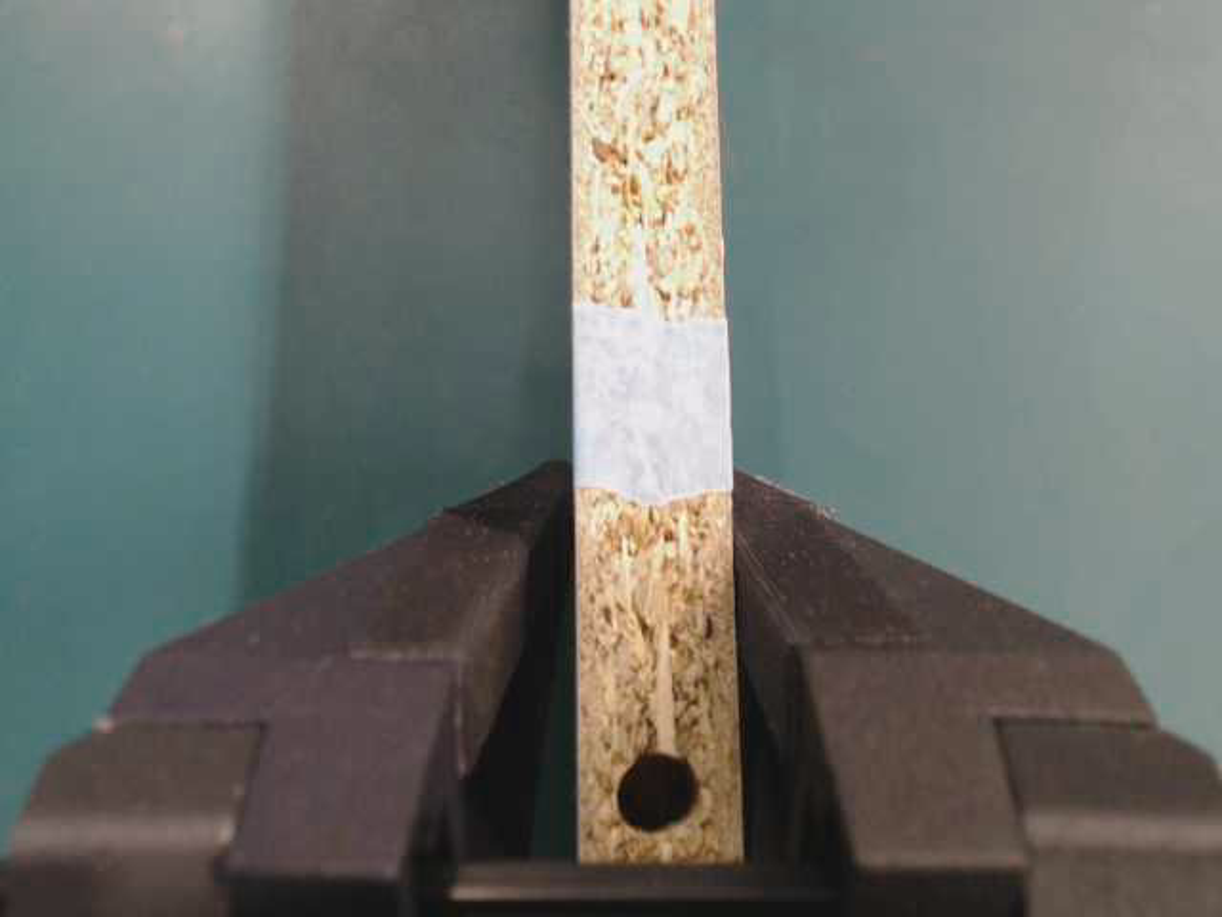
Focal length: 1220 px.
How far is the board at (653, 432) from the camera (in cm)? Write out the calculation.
Actual size ~ 1.6 cm
Edges: (574, 434), (730, 432)
Apparent size = sqrt((730 - 574)**2 + (434 - 432)**2) = 156 px
Distance = focal length * actual size / apparent size = 1220 * 1.6 / 156 = 12.5 cm
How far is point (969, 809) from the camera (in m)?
0.073
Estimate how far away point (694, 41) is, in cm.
13.3
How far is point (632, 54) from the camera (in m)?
0.132
